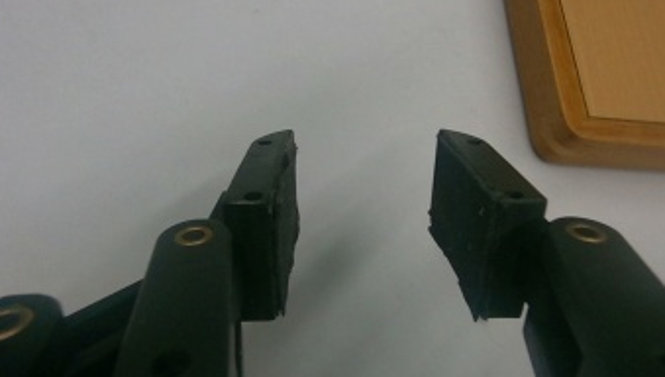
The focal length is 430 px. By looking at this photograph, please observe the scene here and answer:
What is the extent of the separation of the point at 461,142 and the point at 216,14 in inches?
4.25

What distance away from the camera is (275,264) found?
0.08 metres

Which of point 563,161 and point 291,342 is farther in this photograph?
point 563,161

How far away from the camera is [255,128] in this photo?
0.464ft

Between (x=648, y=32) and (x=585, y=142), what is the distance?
59 mm

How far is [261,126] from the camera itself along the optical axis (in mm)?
142

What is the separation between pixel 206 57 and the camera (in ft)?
0.49

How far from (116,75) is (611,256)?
0.483ft

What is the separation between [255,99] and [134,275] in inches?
2.67

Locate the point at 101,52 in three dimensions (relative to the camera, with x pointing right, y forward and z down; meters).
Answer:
(-0.079, 0.145, -0.047)

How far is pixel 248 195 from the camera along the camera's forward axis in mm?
82

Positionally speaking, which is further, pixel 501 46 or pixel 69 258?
pixel 501 46

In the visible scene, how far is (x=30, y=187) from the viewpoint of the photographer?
0.410ft

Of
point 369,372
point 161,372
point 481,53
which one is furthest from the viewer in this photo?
point 481,53

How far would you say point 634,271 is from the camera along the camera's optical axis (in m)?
0.06

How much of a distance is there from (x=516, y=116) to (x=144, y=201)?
0.436 ft

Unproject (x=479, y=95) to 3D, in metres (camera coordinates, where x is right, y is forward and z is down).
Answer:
(0.056, 0.159, -0.035)

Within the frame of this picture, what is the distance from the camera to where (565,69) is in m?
0.15

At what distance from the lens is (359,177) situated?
140 mm

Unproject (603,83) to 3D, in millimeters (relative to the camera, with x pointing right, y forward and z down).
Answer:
(95, 147, -37)

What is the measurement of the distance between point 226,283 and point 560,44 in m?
0.15

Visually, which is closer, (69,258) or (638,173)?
(69,258)

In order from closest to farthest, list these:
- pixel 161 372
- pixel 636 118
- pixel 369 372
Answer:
pixel 161 372 → pixel 369 372 → pixel 636 118
